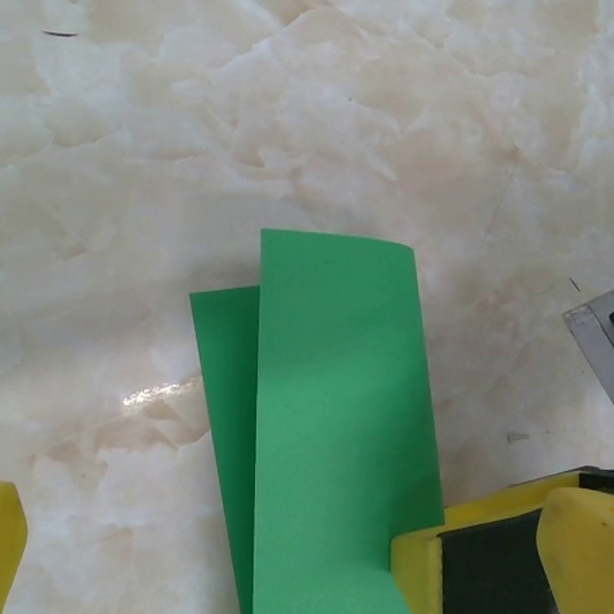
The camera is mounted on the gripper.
[request] The green paper at [226, 313] is to the right of the end effector, true? Write 1 for yes and 0 for no.
[reply] 0
[request] How much reach is still needed along the approach axis to get level with the green paper at [226, 313]?
[reply] Roughly 5.2 inches
